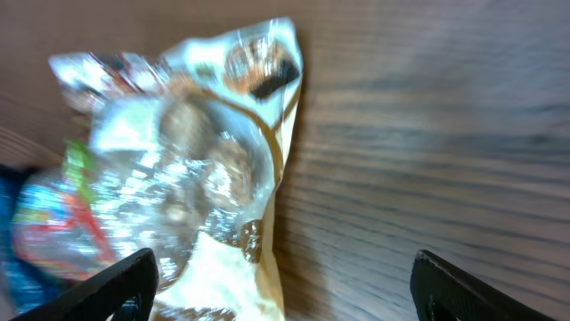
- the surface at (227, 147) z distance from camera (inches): 6.1
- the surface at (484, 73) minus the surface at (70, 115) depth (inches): -6.1
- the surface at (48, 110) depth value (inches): 11.8
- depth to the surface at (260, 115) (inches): 6.2
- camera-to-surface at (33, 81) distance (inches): 12.1
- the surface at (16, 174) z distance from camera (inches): 12.1
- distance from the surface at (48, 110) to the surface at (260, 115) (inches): 10.8
